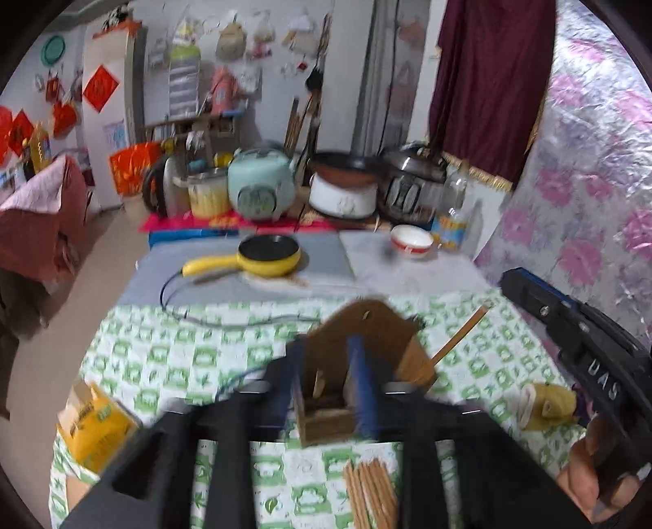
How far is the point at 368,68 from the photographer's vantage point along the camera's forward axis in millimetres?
1528

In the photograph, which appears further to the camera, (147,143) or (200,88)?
(200,88)

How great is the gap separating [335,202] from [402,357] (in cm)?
56.9

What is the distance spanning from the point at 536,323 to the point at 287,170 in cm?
84.1

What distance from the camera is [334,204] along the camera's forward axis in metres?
0.74

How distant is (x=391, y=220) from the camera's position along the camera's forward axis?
82.6cm

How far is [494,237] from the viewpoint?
0.63 meters

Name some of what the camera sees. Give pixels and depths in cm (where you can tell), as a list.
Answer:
- red-rimmed bowl (412, 240): 65.6 cm
- green-checked tablecloth (171, 358): 34.7 cm
- foil-covered wall (591, 183)
- wooden utensil holder (326, 419): 22.0 cm
- yellow electric pan (269, 256): 55.7 cm
- yellow cloth (550, 403)

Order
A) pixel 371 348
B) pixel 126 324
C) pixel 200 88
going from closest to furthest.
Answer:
pixel 371 348 < pixel 126 324 < pixel 200 88

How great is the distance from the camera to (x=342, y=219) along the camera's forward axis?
0.77 metres

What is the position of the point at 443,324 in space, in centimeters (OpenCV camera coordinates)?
(23.5, 9.6, 46.4)

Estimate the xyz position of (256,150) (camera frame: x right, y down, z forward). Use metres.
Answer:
(-0.222, -0.402, 0.698)

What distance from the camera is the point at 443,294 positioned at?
541mm

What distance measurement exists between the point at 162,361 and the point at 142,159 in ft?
5.28

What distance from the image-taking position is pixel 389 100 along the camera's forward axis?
175.4 cm

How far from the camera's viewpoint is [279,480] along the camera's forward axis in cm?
22.7

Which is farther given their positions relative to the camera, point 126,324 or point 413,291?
point 413,291

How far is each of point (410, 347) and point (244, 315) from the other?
0.31 meters
